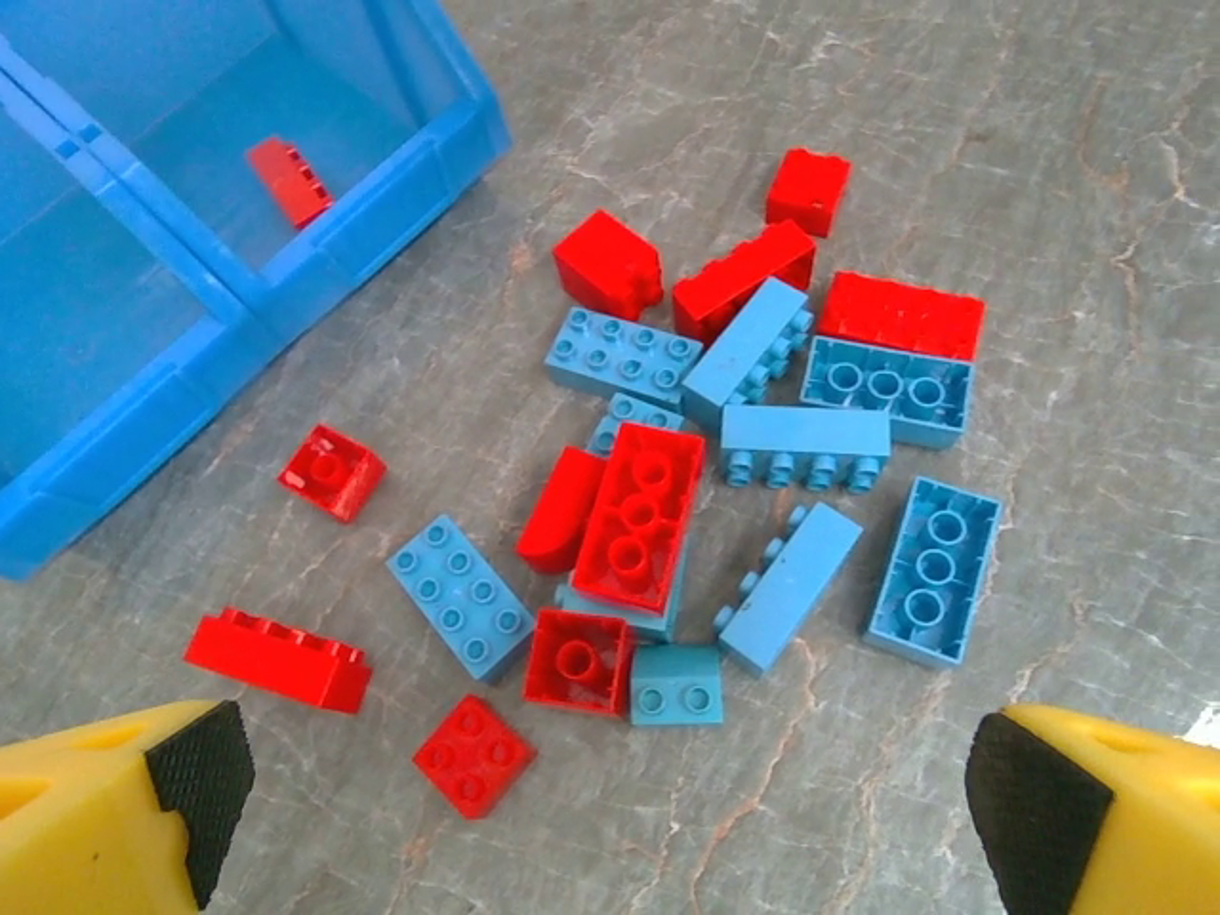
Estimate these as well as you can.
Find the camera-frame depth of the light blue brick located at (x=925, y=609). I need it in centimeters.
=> 27.3cm
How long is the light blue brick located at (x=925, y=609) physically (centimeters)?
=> 6.6cm
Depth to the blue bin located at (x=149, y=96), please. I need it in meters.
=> 0.448m
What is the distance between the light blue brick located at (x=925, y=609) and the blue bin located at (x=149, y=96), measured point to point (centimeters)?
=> 50.9cm
